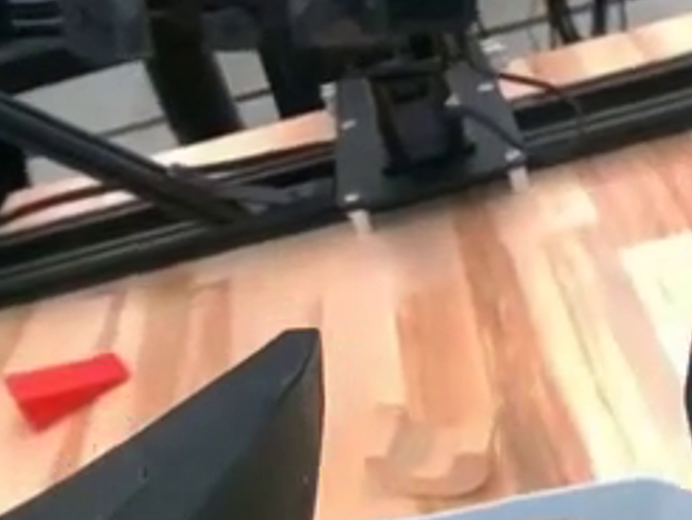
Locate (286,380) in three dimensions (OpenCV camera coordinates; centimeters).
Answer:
(-0.5, 1.1, 8.8)

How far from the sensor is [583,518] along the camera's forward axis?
295 mm

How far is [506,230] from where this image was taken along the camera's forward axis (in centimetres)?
55.7

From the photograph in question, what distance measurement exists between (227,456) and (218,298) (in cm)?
52.1

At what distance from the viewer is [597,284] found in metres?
0.494

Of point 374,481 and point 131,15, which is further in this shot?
point 374,481

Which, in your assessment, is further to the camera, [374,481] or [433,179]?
[433,179]

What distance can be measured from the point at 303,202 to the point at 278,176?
0.055m

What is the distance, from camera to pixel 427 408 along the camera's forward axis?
458 millimetres

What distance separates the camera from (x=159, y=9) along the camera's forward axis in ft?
1.071

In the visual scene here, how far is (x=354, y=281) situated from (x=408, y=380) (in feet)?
0.336

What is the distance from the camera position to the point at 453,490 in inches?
15.89

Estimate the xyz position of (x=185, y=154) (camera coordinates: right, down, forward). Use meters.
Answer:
(-0.131, -0.089, 0.766)

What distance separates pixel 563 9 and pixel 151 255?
3.058ft

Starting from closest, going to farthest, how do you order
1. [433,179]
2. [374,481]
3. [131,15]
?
1. [131,15]
2. [374,481]
3. [433,179]

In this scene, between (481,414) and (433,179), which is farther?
(433,179)

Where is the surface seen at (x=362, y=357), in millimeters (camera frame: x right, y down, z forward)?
(10, 52, 501)

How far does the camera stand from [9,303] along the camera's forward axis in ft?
2.139

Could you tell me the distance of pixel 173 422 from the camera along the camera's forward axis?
8.0cm

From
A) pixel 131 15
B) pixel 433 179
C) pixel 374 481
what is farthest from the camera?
pixel 433 179

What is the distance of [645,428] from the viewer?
405 mm

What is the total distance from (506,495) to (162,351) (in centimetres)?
24.5

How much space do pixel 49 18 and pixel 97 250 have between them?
32.5 cm
